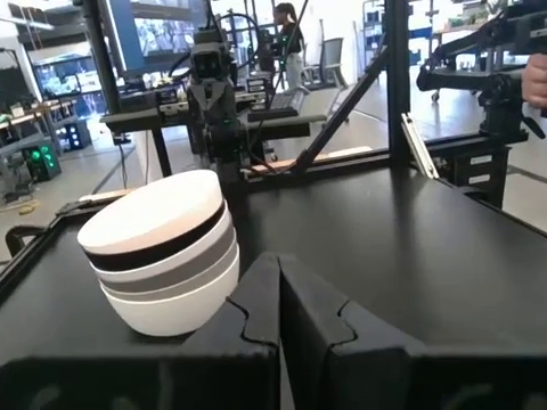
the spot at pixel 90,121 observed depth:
563.4cm
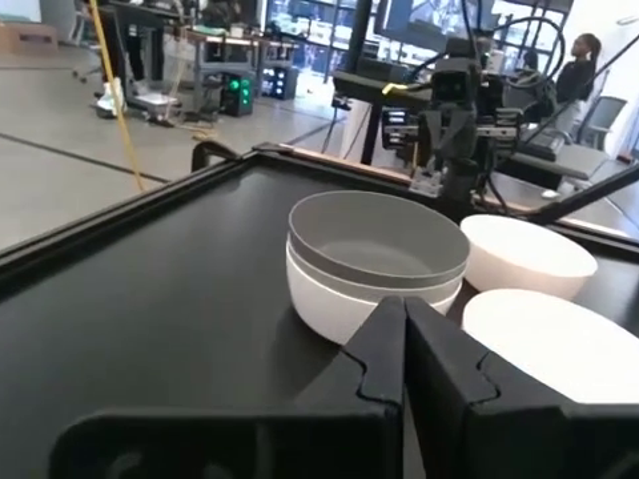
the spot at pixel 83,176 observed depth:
304.4cm
